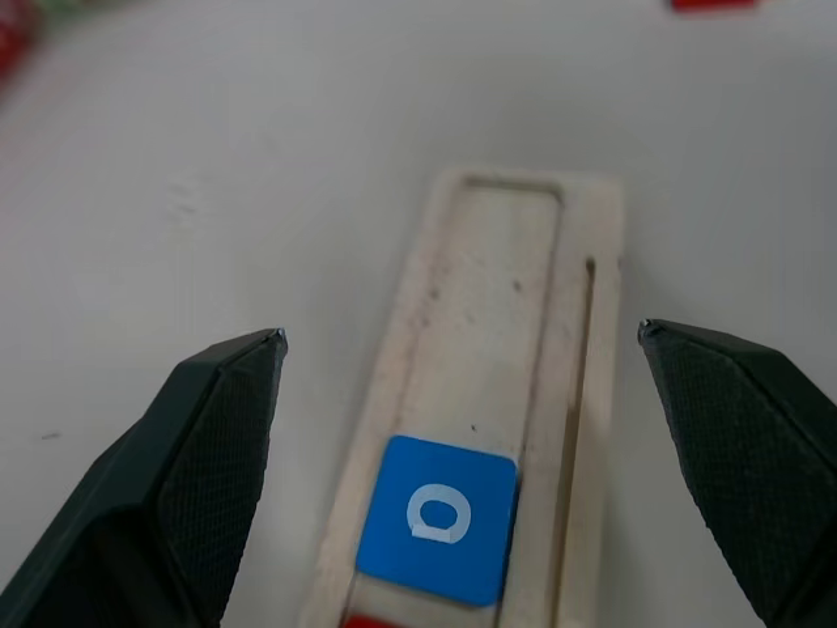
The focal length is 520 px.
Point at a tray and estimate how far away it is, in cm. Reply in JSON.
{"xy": [492, 182], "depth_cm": 16.7}
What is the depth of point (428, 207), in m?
0.166
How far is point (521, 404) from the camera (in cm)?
12.9
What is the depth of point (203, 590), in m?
0.065
